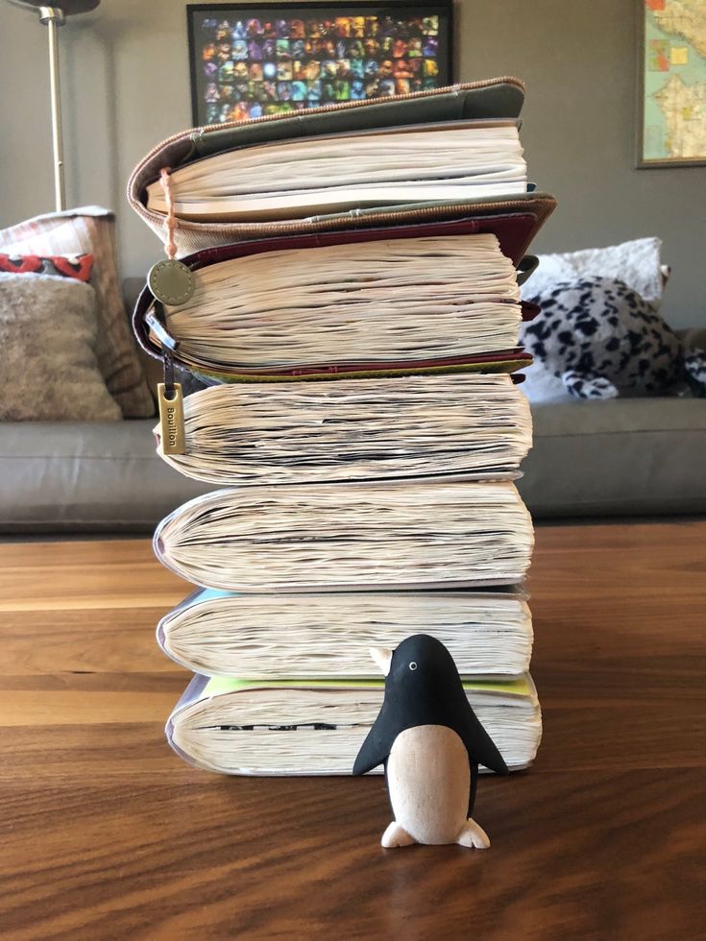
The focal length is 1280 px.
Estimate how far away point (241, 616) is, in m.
0.378
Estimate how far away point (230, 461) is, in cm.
37.5
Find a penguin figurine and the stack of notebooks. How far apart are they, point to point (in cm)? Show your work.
Penguin figurine: at (427, 747), depth ≈ 32.7 cm
Stack of notebooks: at (345, 415), depth ≈ 37.2 cm
Gap in the image plane ≈ 9.0 cm
Depth gap = 37.2 − 32.7 = 4.5 cm
Total distance = √(gap in the image plane² + depth gap²) = √(9.0² + 4.5²) = 10.1 cm
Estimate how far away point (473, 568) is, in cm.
37.5
